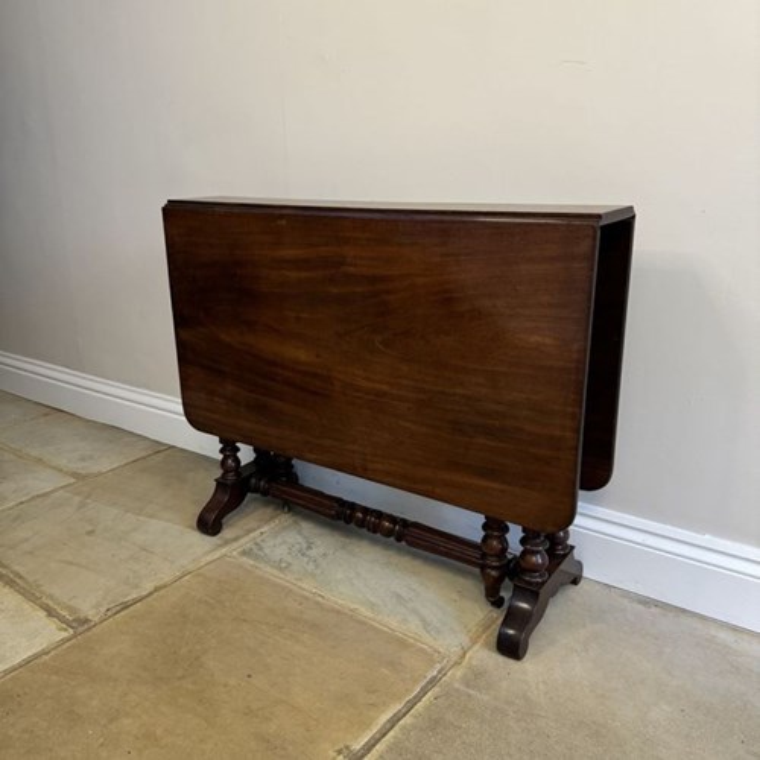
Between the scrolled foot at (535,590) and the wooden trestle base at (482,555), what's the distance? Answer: ~0.13 m
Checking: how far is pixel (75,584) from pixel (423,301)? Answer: ~0.92 m
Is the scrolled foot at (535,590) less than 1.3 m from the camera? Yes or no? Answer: No
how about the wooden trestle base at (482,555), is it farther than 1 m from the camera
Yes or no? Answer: Yes
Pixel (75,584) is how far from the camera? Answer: ~2.17 m
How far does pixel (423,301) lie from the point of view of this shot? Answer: ~1.87 m
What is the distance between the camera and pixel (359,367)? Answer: ~1.98 m
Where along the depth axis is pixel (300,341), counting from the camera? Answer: ~2.05 m
